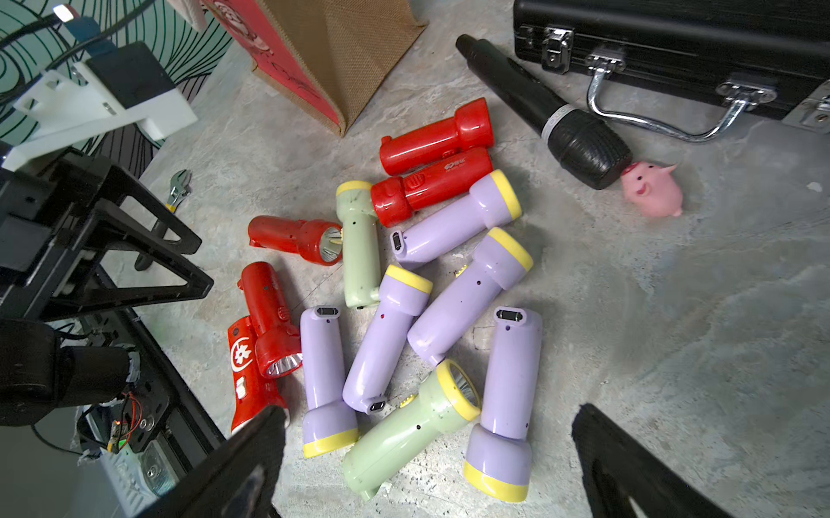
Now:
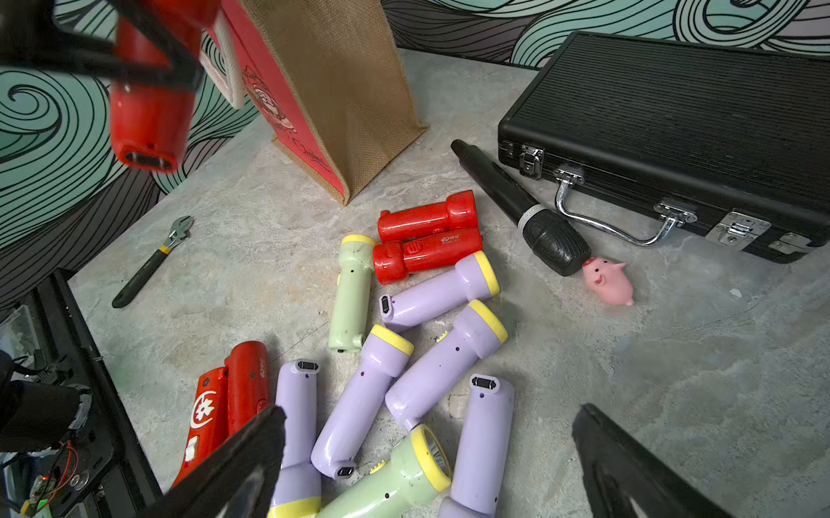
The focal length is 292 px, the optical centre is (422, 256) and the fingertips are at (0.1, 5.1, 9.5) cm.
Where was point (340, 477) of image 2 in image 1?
[373, 411]
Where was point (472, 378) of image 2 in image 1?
[497, 311]
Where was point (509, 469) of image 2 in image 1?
[539, 395]
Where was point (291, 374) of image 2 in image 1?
[312, 321]
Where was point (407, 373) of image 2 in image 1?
[428, 311]
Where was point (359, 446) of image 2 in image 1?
[388, 382]
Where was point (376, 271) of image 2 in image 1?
[379, 215]
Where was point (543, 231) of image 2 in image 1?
[573, 137]
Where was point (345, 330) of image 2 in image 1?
[360, 285]
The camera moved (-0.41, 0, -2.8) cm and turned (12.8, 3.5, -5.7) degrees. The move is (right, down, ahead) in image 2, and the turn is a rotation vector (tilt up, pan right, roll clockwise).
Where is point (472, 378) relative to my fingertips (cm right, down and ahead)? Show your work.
Same point in image 1: (497, 311)
Lens distortion: small, but non-square pixels can throw off triangulation
Depth ~ 25.4 cm
Right of the camera ~ 4.4 cm
Down from the camera ~ 10.0 cm
From the fingertips = (right, down, depth) - fingertips = (4.4, 10.0, 25.4) - (0.1, 5.1, 9.5) = (4.3, 4.9, 15.9) cm
Would closing now pinch that exact spot? no
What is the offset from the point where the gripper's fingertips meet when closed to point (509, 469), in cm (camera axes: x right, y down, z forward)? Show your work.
Same point in image 1: (539, 395)
Lens distortion: small, but non-square pixels can throw off triangulation
Depth ~ 24.3 cm
Right of the camera ~ 7.2 cm
Down from the camera ~ 16.6 cm
From the fingertips = (right, down, depth) - fingertips = (7.2, 16.6, 24.3) - (0.1, 5.1, 9.5) = (7.1, 11.5, 14.8) cm
Would closing now pinch that exact spot? no
